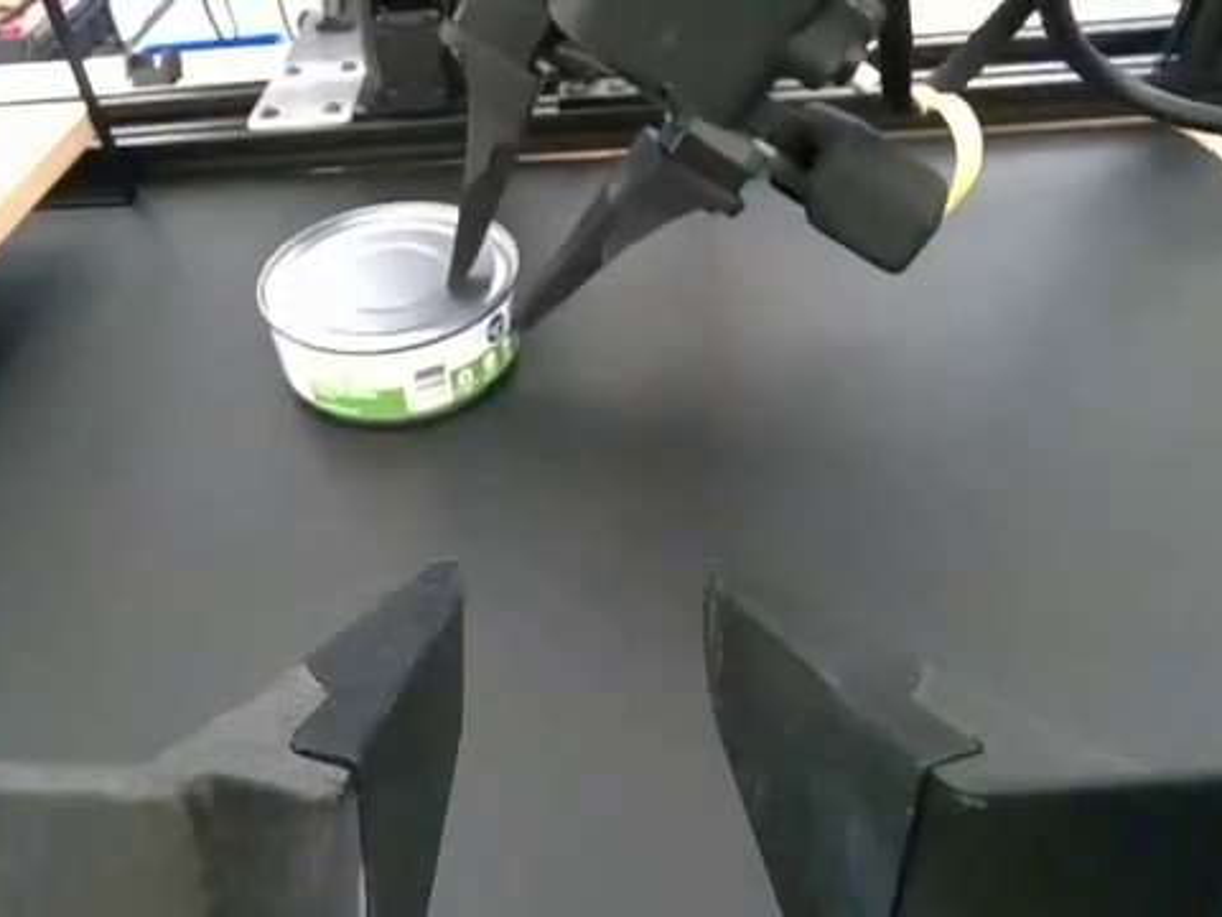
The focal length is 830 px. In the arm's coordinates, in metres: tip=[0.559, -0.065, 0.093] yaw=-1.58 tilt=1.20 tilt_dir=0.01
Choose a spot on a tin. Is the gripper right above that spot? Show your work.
Tin: pixel (393, 306)
Going straight down, the gripper lands at: (586, 881)
Gap right in the picture ≈ -0.048 m
Gap up in the picture ≈ 0.156 m
Picture right, in the arm's axes = (cos(yaw), sin(yaw)) = (cos(-1.58), sin(-1.58)) = (-0.009, -1.000)
Picture up, in the arm's axes = (-sin(yaw), cos(yaw)) = (1.000, -0.009)
Move = gap right * picture right + gap up * picture up = -0.048 * (-0.009, -1.000) + 0.156 * (1.000, -0.009) = (0.156, 0.047) m
New position = tip + move = (0.559, -0.065) + (0.156, 0.047) = (0.715, -0.018) m
Length of the move = sqrt(0.156^2 + 0.047^2) = 0.163 m
Lined up (within 0.02 m)? 0.163 >= 0.02, so no
